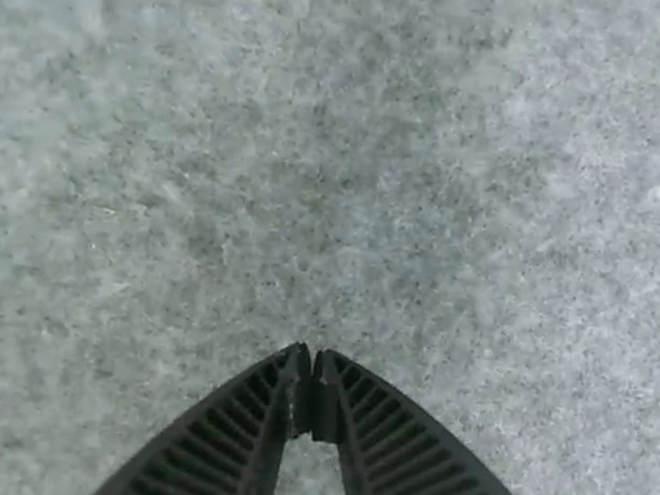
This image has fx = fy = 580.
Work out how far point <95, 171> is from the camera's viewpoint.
~15 centimeters
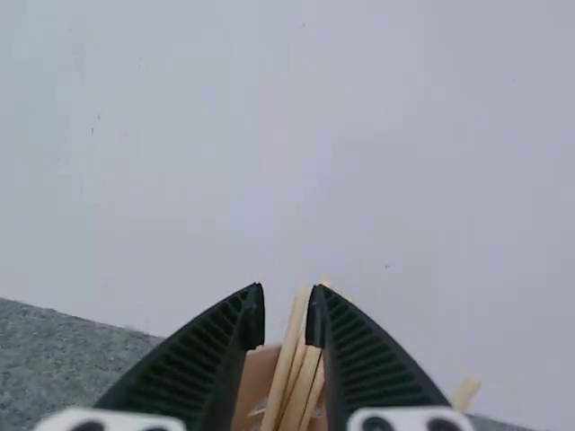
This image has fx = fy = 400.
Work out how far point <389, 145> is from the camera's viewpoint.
~31 centimeters
